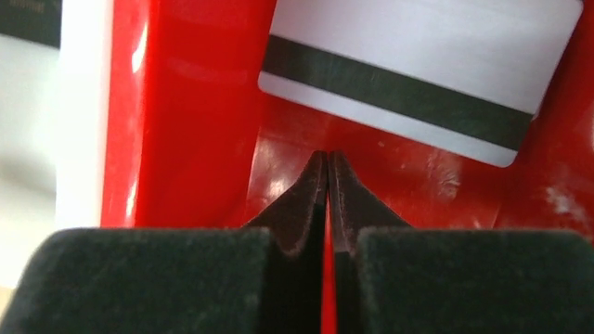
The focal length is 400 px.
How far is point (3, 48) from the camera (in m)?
0.171
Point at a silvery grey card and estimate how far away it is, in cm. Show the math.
Pixel: (424, 45)
Opposite edges: (276, 4), (548, 84)
Apparent span = √((548 - 276)² + (84 - 4)²) = 284 px
Real span ≈ 8.9 cm
Depth = focal length · real span / apparent span = 400 · 8.9 / 284 = 12.5 cm
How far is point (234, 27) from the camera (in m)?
0.110
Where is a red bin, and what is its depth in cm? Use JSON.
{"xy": [191, 75], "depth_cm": 9.5}
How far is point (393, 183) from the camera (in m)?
0.159
